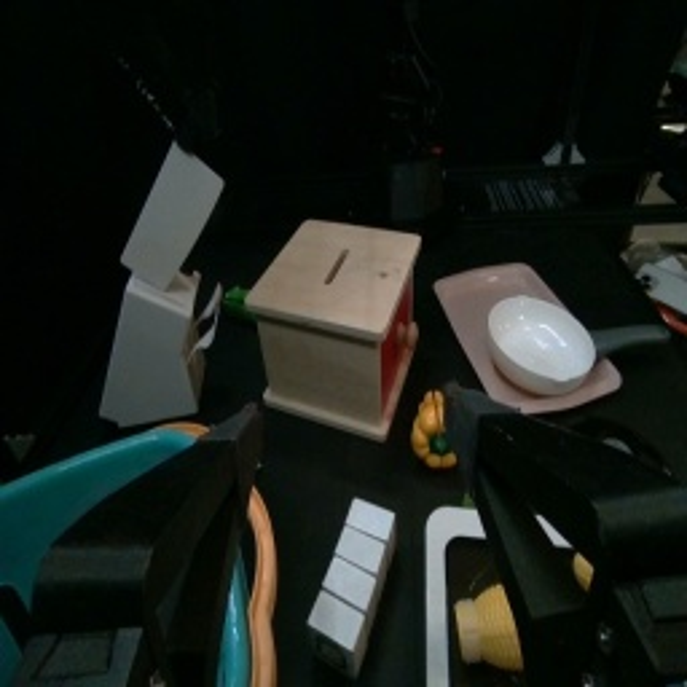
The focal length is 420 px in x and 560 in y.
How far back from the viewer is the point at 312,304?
0.370 metres

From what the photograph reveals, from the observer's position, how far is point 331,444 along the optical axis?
0.403 m

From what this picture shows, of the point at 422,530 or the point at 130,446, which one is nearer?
the point at 130,446

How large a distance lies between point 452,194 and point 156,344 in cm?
49.8

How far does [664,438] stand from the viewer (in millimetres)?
374

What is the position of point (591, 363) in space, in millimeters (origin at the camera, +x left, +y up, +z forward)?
(-232, -12, 392)

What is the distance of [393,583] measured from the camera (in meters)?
0.315

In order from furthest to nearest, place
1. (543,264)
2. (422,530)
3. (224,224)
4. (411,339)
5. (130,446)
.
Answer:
(224,224)
(543,264)
(411,339)
(422,530)
(130,446)

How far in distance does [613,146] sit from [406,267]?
1.700 feet

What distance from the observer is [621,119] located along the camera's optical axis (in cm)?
66.8

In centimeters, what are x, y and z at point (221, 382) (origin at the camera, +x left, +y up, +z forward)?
(13.7, -3.0, 46.7)

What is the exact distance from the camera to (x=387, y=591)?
1.023 ft

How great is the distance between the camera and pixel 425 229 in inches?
24.39

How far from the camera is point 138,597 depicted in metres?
0.069

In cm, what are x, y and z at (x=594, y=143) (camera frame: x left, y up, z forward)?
(-41.4, 25.3, 69.0)

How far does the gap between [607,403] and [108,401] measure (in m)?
0.486

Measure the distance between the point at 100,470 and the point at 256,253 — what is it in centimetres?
41.8

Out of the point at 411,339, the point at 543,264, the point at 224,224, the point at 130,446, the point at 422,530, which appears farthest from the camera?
the point at 224,224

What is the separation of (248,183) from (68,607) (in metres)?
0.722

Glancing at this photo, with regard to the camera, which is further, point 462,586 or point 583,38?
point 583,38

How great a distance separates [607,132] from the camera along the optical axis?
680mm

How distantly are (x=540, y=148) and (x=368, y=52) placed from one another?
1.009ft
